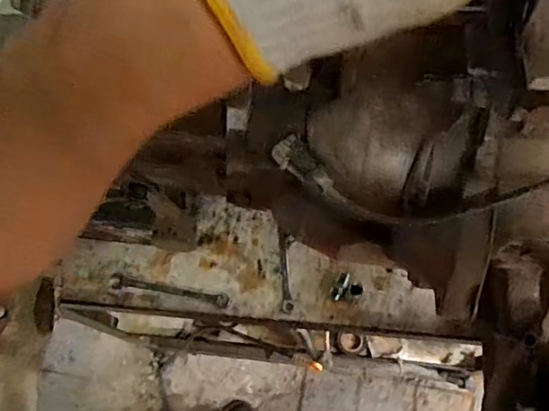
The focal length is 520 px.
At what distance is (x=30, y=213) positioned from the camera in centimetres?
24.8

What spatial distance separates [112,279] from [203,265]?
13.0 centimetres

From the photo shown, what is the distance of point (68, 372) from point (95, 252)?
39.14 inches

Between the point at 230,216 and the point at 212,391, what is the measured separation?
907mm

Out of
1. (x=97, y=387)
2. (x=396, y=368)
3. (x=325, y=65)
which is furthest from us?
(x=97, y=387)

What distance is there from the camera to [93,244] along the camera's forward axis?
2.384 ft

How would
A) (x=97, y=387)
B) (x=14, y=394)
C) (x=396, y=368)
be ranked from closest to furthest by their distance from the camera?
(x=14, y=394) → (x=396, y=368) → (x=97, y=387)

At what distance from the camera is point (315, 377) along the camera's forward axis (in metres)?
1.503

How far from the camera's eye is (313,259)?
735mm

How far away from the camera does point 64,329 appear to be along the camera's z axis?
4.982ft

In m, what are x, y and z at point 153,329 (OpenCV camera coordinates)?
(-0.267, 0.273, 1.145)

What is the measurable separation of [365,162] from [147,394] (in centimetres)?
130.0

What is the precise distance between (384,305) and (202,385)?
3.081ft

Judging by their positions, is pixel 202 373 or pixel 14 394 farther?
pixel 202 373

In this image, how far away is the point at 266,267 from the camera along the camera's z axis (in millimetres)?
734

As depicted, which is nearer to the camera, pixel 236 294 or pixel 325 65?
pixel 325 65

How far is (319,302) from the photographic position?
717mm

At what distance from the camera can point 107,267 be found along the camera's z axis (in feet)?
2.375

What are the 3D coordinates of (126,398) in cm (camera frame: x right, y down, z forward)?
(-41.9, 54.8, 146.6)

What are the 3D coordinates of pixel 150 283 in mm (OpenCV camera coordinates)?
(-173, 108, 721)

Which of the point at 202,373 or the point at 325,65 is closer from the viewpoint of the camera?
the point at 325,65

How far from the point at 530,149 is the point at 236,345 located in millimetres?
897

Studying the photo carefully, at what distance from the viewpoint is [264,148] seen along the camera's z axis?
40.7cm
